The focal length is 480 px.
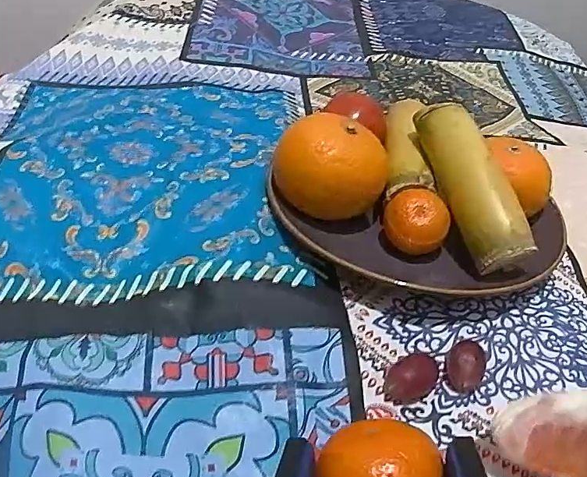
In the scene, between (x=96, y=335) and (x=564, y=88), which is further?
(x=564, y=88)

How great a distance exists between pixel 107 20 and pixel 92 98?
0.406 ft

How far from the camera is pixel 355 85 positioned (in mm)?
473

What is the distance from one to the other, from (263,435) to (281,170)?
14.3 centimetres

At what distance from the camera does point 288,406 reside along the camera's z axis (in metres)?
0.20

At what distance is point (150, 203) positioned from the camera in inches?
11.43

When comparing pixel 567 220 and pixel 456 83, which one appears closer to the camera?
pixel 567 220

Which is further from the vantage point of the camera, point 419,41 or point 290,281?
point 419,41

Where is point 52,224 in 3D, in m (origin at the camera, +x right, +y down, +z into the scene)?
(-0.147, -0.014, 0.266)

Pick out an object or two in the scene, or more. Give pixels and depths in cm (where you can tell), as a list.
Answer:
- blue patchwork cloth (110, 203): 28.8 cm
- brown plate (445, 277)

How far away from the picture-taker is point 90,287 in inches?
9.74

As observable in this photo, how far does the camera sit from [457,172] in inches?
10.18

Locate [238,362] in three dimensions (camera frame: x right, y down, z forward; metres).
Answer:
(-0.026, 0.056, 0.216)

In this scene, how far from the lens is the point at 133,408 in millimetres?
195

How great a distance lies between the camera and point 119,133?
34.3 centimetres

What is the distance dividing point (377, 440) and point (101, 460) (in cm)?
13.1

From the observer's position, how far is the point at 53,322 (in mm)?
228

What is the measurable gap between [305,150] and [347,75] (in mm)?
266
